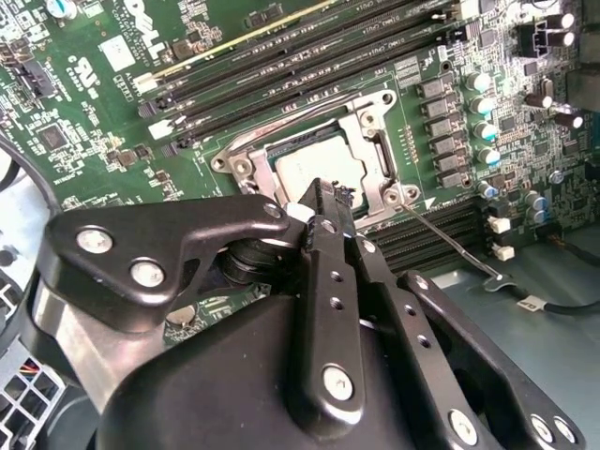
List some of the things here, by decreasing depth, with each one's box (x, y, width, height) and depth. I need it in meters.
silver cylindrical capacitor: [526, 208, 22, 16], 0.214 m
silver cylindrical capacitor: [525, 191, 23, 20], 0.210 m
silver cylindrical capacitor: [477, 182, 22, 18], 0.206 m
silver cylindrical capacitor: [477, 147, 25, 19], 0.197 m
silver cylindrical capacitor: [473, 121, 25, 21], 0.190 m
silver cylindrical capacitor: [553, 112, 31, 17], 0.189 m
silver cylindrical capacitor: [524, 93, 29, 16], 0.188 m
black memory slot: [174, 33, 270, 115], 0.188 m
green motherboard: [0, 0, 594, 270], 0.186 m
silver cylindrical capacitor: [470, 97, 26, 18], 0.185 m
silver cylindrical capacitor: [466, 72, 26, 21], 0.180 m
black memory slot: [161, 0, 256, 89], 0.174 m
black memory slot: [155, 8, 276, 101], 0.172 m
silver cylindrical capacitor: [544, 13, 32, 16], 0.165 m

